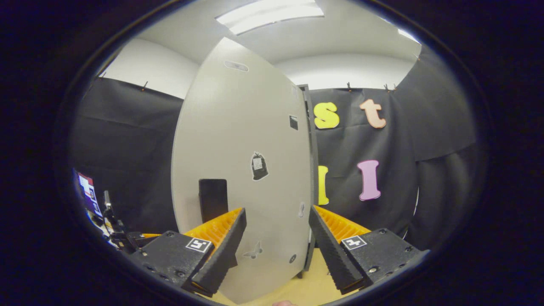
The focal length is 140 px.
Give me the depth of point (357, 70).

31 in

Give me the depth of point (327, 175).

28 in

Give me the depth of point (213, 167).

6 in

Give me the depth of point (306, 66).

40 in

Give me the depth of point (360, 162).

26 in

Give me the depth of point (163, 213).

20 in

